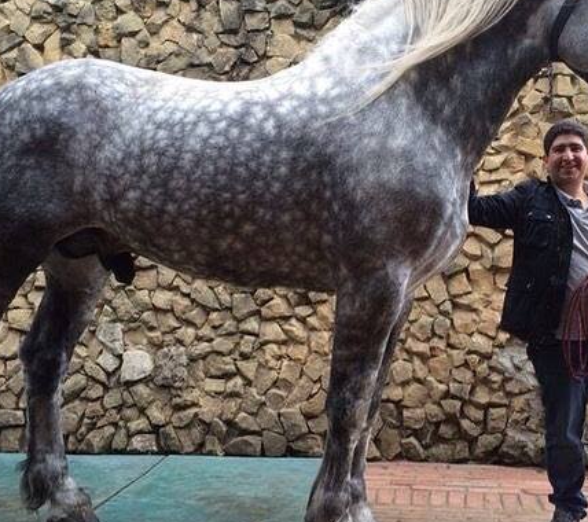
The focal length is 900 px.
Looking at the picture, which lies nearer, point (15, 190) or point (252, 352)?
point (15, 190)

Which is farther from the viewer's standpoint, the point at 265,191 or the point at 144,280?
the point at 144,280

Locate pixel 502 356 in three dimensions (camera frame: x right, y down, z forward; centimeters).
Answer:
(121, 55, 520)

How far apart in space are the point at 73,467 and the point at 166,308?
1.07 meters

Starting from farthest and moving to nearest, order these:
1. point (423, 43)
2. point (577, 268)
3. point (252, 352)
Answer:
point (252, 352)
point (577, 268)
point (423, 43)

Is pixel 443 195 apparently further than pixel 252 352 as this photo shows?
No

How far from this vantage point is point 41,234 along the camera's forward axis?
3267mm

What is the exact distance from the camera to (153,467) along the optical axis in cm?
488

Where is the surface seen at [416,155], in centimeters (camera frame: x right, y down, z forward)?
(40, -34, 292)

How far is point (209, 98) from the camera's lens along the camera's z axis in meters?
3.20

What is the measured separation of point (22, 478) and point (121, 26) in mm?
2885

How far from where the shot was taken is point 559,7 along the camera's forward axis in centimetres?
298

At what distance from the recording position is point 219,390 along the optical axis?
533cm

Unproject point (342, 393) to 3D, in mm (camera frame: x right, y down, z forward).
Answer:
(163, 441, 2990)

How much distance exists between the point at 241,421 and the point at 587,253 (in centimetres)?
243

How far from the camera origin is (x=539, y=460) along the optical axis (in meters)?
5.13

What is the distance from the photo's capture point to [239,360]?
533 centimetres

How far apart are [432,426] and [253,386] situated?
42.2 inches

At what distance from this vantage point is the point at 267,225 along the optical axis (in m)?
3.06

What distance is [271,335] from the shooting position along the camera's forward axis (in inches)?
209

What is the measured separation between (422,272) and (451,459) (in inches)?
97.1

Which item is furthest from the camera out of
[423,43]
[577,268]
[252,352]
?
[252,352]

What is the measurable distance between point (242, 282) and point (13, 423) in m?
2.78
